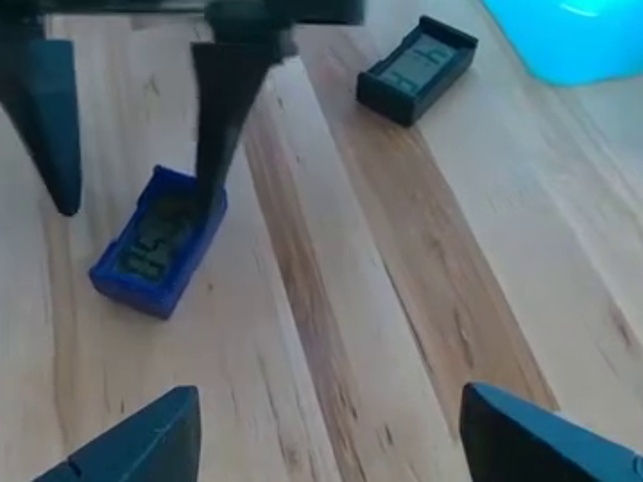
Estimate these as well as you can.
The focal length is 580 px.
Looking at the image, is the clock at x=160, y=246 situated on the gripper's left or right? left
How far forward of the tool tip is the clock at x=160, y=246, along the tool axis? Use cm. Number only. 14.2
